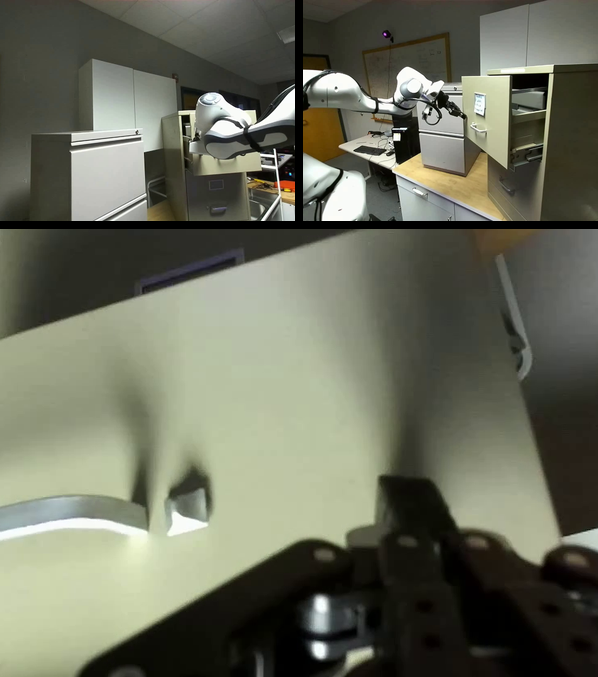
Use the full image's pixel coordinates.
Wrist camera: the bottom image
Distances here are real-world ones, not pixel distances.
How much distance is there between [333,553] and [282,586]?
0.054ft

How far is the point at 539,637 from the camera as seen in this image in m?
0.090

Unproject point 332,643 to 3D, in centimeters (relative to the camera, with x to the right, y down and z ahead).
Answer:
(0.7, 3.9, 12.2)

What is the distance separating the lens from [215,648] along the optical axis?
3.59 inches

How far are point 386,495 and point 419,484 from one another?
0.011 metres

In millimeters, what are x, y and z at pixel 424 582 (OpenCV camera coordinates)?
(22, 23, 105)

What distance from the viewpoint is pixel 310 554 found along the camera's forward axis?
117 mm

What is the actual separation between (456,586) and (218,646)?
0.169 feet

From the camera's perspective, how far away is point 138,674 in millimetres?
85

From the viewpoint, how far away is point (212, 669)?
8.8 centimetres

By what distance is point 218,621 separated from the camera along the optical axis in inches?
3.83

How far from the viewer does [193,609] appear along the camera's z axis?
10.1 cm

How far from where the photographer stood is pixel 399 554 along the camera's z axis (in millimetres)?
121
